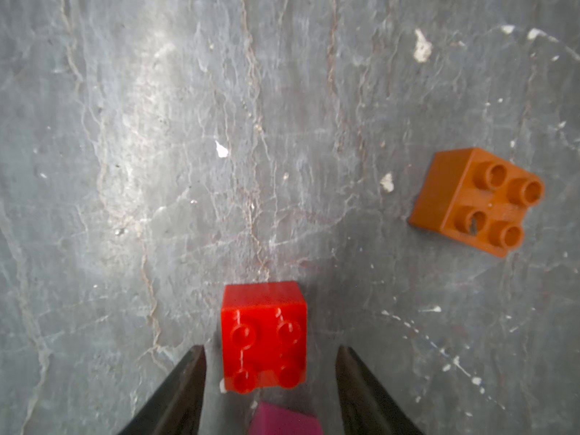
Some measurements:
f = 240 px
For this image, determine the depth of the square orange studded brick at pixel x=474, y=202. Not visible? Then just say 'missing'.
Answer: Close to 9.7 cm.
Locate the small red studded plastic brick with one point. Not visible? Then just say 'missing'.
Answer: x=263, y=335
